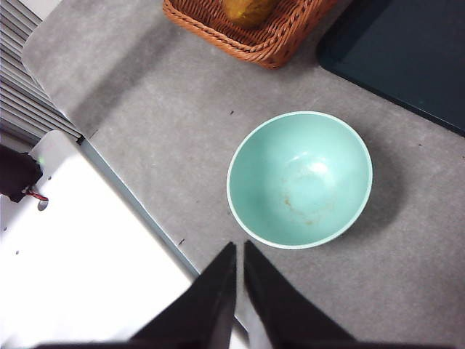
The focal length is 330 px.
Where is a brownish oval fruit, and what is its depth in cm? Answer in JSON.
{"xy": [248, 14], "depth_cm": 37.7}
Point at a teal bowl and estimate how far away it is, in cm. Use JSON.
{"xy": [301, 171], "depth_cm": 32.4}
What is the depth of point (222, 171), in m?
0.36
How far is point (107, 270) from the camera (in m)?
0.37
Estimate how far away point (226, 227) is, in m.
0.34
